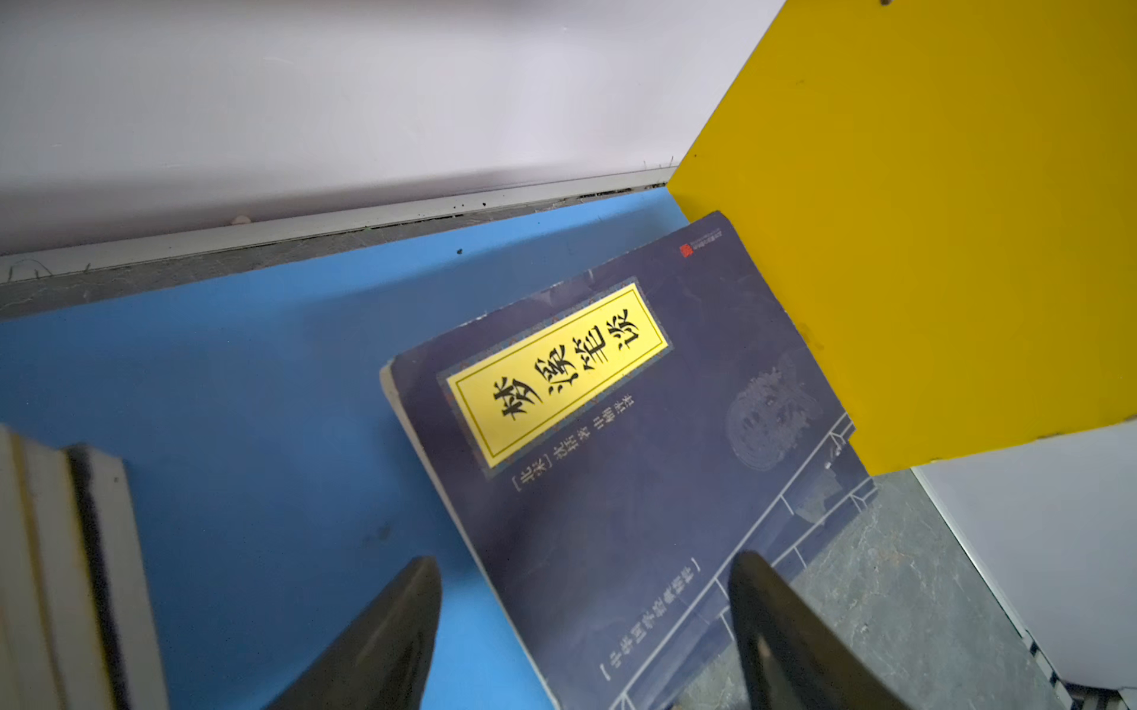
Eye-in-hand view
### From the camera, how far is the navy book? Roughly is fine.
15 cm.

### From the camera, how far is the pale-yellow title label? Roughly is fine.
13 cm.

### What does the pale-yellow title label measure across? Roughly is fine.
3 cm.

